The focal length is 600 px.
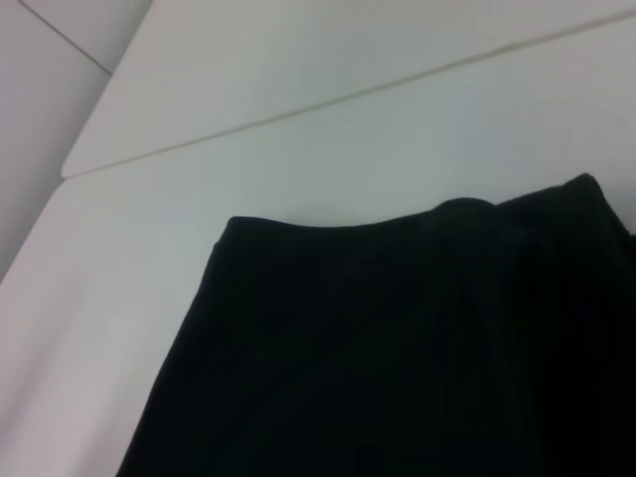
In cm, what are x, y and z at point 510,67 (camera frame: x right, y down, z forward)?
(10.4, -9.7, 33.9)

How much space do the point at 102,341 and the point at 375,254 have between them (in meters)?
0.26

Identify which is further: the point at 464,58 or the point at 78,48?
the point at 78,48

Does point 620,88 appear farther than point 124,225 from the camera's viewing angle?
No

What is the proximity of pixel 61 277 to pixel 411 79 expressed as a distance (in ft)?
1.29

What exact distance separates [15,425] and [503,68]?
455 mm

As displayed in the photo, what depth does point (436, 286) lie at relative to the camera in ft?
0.92

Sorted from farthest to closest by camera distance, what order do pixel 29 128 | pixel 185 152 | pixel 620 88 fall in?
pixel 29 128
pixel 185 152
pixel 620 88

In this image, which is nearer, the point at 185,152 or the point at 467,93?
the point at 467,93

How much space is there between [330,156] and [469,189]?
0.12 metres

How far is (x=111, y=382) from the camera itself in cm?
43.3

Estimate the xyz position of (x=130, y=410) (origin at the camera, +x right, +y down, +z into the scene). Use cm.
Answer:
(-12.7, 11.2, 39.9)

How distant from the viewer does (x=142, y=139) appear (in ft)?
2.09

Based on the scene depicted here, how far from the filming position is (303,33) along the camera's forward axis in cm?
52.3

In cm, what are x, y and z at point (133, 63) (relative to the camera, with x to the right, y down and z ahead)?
(-24.7, -23.1, 78.9)

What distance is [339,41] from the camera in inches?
18.77

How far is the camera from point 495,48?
1.167 ft

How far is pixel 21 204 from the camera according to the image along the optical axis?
2.511 feet

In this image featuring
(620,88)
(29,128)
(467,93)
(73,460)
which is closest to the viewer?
(620,88)

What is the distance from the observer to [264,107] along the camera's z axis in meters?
0.50

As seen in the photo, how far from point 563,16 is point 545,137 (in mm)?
83

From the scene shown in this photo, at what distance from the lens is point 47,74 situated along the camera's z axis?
786 mm

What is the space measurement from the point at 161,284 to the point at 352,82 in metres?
0.21
